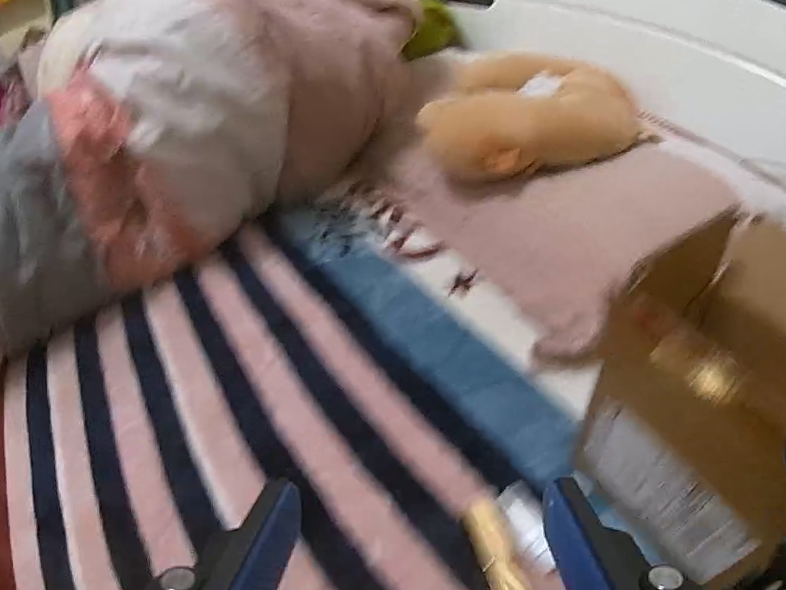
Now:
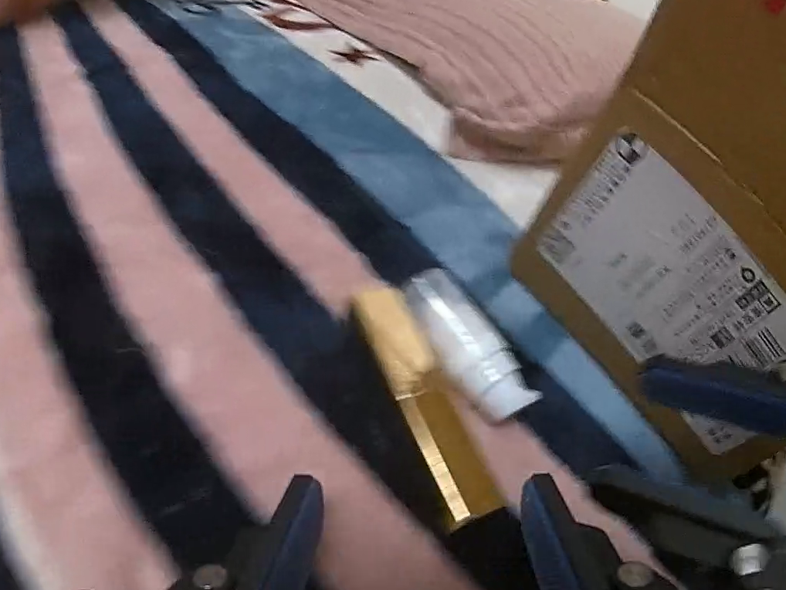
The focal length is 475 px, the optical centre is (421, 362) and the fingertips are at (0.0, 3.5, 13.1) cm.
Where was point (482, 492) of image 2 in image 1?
out of view
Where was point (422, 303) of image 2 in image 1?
[507, 507]
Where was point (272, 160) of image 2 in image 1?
[415, 403]
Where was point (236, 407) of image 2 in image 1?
[404, 572]
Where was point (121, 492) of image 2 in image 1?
out of view
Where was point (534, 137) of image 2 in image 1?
[587, 350]
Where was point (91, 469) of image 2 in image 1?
out of view
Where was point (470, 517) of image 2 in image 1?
out of view
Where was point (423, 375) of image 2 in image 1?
[503, 552]
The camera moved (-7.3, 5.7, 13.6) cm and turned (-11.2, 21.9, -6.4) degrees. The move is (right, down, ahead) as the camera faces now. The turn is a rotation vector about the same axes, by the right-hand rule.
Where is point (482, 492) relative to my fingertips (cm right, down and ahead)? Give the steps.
Match in image 1: out of view, so can't triangulate
Depth ≈ 14.6 cm
Right of the camera = (x - centre x) * depth / focal length = (482 - 421) * 14.6 / 475 = 1.9 cm
Down from the camera = (y - centre y) * depth / focal length = (492 - 362) * 14.6 / 475 = 4.0 cm
Offset = (right, down, depth) - fingertips = (1.9, 4.0, 14.6) - (0.0, 3.5, 13.1) = (1.9, 0.5, 1.5) cm
Would the fingertips close on that exact spot? maybe
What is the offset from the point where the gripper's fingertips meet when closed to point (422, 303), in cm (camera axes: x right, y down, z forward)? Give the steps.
Match in image 1: (507, 507)
Lens distortion: small
Corrected for the turn = (507, 507) rotated by (11.2, -21.9, 6.4) degrees = (312, 408)
Parallax in x = 312 - 422 = -110 px
Pixels from centre = 312 - 421 = -109 px
Depth = (focal length * move right - pixels from centre * move ahead) / parallax = (475 * (-7.3) - (-109) * 13.6) / (-110) = (-3467.5 - (-1482.4)) / (-110) = -1985.1 / (-110) = 18.0 cm
Right of the camera = (x - centre x) * depth / focal length = (422 - 421) * 18.0 / 475 = 0.0 cm
Down from the camera = (y - centre y) * depth / focal length = (303 - 362) * 18.0 / 475 = -2.2 cm
Offset = (right, down, depth) - fingertips = (0.0, -2.2, 18.0) - (0.0, 3.5, 13.1) = (0.0, -5.7, 4.9) cm
Would the fingertips close on that exact spot? no
